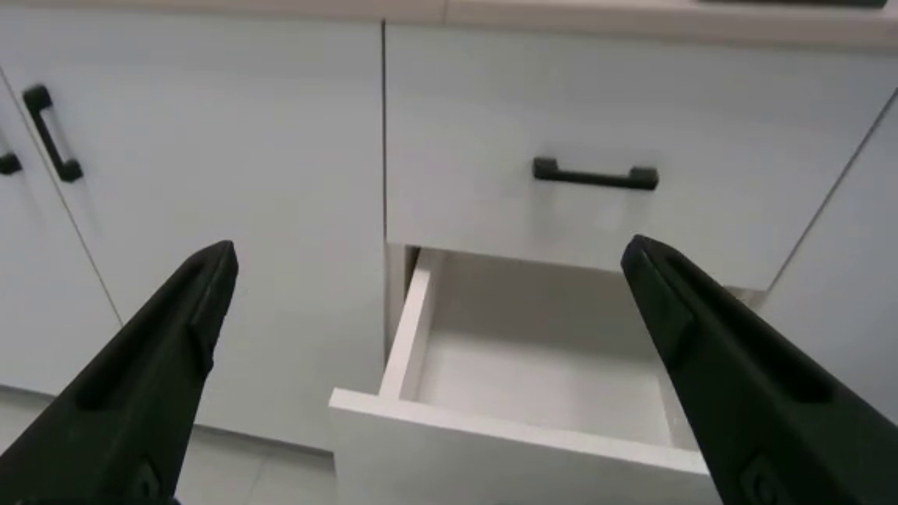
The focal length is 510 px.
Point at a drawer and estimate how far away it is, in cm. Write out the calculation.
Pixel: (747, 119)
Edge pixels: (388, 145), (840, 173)
Size in the image = √((840 − 388)² + (173 − 145)²) = 453 px
Real size ≈ 37.0 cm
Distance = focal length × real size / size in the image = 510 × 37.0 / 453 = 41.7 cm
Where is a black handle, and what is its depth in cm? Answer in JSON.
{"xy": [36, 98], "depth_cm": 48.9}
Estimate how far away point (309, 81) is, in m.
0.44
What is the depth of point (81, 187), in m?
0.57
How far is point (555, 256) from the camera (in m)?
0.50
